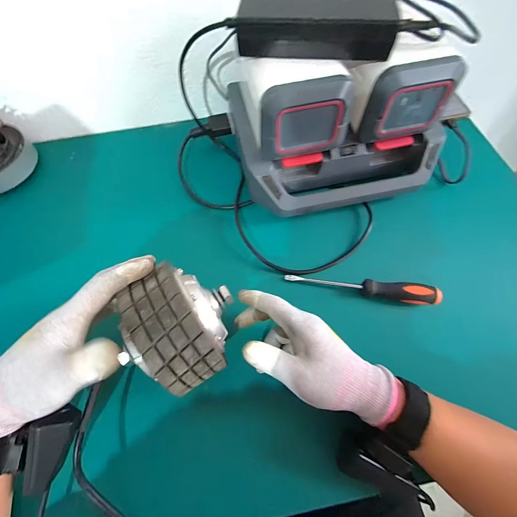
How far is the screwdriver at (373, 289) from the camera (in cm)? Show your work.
Opposite edges: (284, 280), (442, 294)
Physical span parallel to the image plane ≈ 20.4 cm
Span in the image = √((442 - 284)² + (294 - 280)²) = 159 px
Focal length ≈ 270 px
Depth = focal length · physical span / span in the image = 270 · 20.4 / 159 = 34.6 cm
